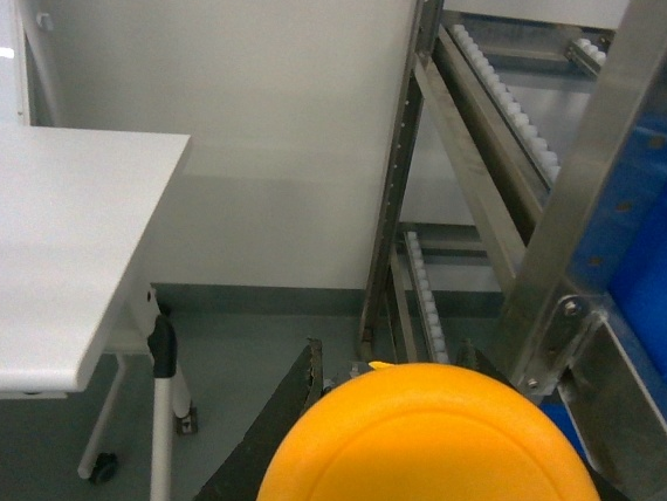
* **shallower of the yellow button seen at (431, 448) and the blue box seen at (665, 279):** yellow button
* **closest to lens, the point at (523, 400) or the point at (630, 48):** point at (523, 400)
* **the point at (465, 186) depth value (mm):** 605
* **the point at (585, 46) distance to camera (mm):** 999
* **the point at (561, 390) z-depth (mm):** 446
